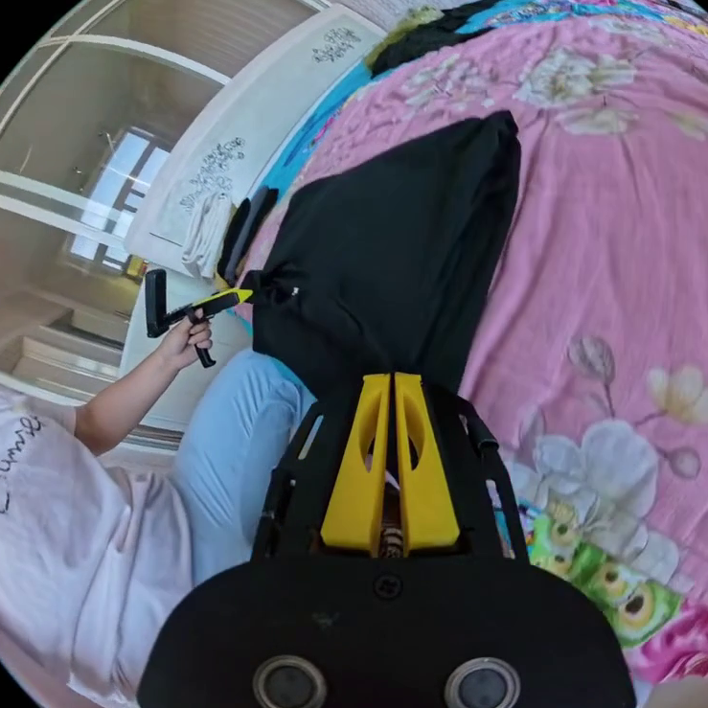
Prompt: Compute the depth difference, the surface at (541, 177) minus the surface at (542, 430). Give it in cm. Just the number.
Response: 3.0

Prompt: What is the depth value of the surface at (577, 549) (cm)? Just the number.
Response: 10.2

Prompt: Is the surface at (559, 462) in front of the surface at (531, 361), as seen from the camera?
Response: Yes

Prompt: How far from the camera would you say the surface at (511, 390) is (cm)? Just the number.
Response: 15.1

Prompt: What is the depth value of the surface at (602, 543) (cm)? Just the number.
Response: 8.8

